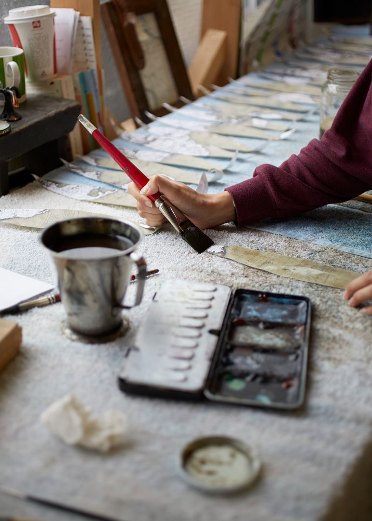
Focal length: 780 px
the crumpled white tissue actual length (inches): 2.6
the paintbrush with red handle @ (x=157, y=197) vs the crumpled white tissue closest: crumpled white tissue
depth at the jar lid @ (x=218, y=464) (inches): 23.1
